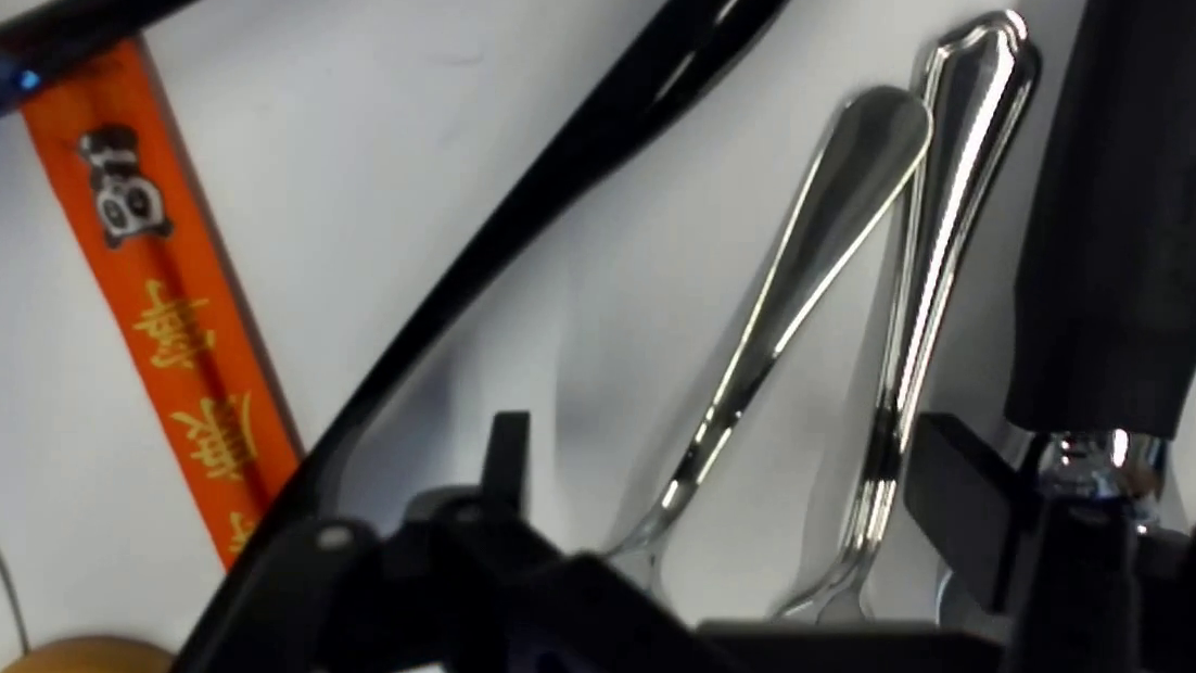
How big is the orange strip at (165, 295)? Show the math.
True size ≈ 10.3 cm
Edge pixels: (78, 71), (254, 524)
Apparent size = sqrt((254 - 78)^2 + (524 - 71)^2) = 486 px
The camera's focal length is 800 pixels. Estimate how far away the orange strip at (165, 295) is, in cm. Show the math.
Depth = focal length * true size / apparent size = 800 * 10.3 / 486 = 17.0 cm
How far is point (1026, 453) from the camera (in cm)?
16.2
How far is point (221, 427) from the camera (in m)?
0.179
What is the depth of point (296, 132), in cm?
16.8
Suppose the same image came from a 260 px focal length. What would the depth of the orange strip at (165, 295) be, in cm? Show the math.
Depth = focal length * true size / apparent size = 260 * 10.3 / 486 = 5.5 cm
